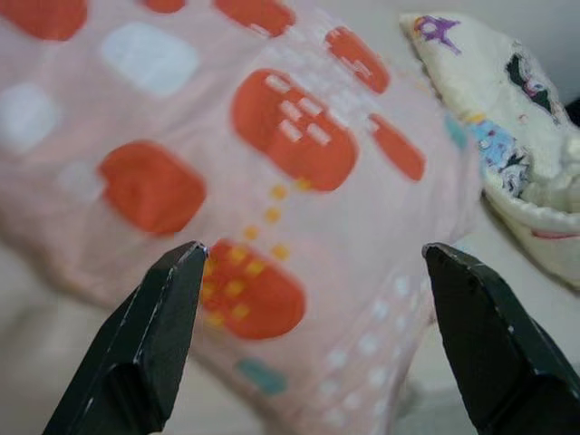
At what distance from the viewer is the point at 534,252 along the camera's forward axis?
26.13 inches

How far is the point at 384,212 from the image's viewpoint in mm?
271

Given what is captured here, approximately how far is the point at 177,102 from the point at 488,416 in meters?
0.243

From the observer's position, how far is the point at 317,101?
0.284 m

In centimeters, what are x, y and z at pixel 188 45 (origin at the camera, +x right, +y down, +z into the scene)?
(-7.6, -12.3, 26.9)

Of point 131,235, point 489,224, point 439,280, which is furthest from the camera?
point 489,224

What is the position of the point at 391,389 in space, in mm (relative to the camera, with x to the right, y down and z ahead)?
(75, 131, 274)

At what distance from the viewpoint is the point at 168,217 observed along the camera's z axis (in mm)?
239

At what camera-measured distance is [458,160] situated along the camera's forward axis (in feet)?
1.186

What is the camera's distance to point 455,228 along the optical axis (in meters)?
0.328

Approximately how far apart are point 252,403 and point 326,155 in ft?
0.704

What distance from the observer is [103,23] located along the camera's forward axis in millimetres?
257

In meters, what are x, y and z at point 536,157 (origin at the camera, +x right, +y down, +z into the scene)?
(0.521, -0.121, 0.784)

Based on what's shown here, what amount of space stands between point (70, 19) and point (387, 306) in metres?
0.296

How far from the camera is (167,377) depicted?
7.9 centimetres

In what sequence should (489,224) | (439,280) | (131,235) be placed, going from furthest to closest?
(489,224) → (131,235) → (439,280)

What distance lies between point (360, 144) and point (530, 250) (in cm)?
55.7

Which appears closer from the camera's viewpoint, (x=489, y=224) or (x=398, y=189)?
(x=398, y=189)

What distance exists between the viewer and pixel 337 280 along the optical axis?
250 mm

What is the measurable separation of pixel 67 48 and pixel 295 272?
0.702 feet

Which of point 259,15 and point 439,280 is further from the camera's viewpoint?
point 259,15

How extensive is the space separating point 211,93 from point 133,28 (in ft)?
0.240
